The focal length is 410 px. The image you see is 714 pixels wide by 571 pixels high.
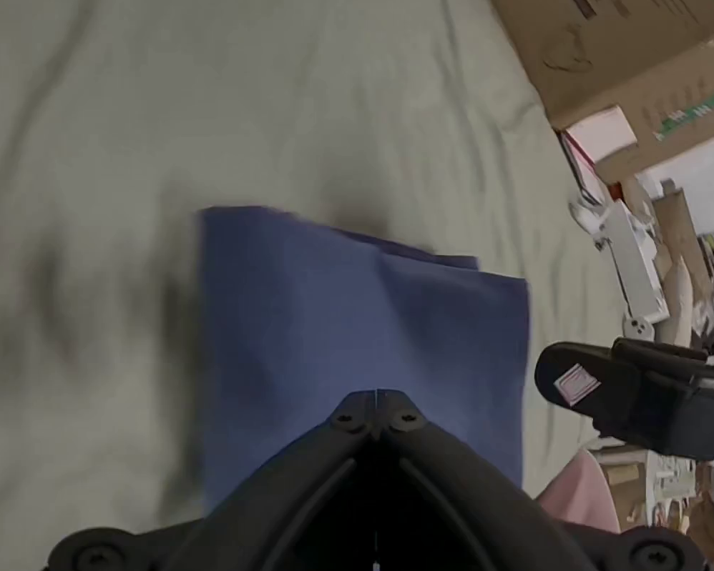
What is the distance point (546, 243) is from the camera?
497 millimetres

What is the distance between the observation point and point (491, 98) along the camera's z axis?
0.524 meters

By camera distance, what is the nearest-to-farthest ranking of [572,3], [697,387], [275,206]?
[697,387], [275,206], [572,3]

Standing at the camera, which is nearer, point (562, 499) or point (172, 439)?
point (172, 439)

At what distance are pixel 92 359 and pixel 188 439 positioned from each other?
0.053m

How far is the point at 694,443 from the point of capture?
0.145 metres

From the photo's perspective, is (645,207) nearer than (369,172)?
No

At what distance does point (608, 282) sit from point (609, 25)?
58.0 centimetres

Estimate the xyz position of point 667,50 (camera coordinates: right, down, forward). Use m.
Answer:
(0.639, -0.460, 0.571)

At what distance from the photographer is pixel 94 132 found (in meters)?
0.159

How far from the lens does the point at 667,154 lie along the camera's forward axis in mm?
928

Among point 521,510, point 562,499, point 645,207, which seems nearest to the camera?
point 521,510

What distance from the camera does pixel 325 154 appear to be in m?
0.261

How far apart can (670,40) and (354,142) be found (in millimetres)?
803

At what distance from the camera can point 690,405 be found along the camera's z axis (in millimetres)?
146

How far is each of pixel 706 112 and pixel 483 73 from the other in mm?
747

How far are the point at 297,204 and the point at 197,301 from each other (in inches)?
3.42

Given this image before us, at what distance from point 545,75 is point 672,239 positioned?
116.0cm

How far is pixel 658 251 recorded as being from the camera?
1.230 m

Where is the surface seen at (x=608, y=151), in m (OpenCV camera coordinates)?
(0.667, -0.337, 0.900)

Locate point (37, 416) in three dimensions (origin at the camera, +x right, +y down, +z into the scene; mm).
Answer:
(-122, 55, 122)

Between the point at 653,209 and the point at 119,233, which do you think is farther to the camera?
the point at 653,209

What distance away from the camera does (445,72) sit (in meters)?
0.442
